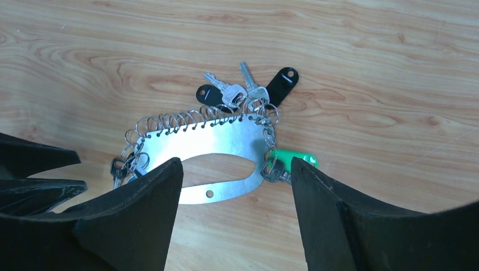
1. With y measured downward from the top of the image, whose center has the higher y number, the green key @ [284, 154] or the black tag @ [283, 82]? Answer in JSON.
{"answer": "the green key"}
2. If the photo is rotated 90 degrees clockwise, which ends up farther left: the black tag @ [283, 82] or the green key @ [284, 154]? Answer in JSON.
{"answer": "the green key"}
